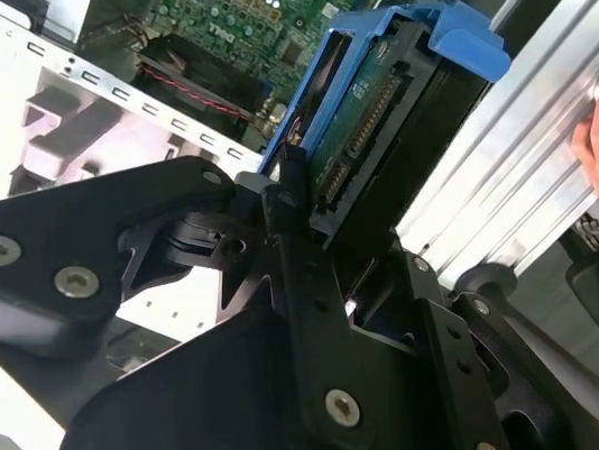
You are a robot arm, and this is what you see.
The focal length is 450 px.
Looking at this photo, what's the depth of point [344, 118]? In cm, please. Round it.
13
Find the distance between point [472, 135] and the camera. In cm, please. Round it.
50
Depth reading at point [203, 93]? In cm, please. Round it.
32
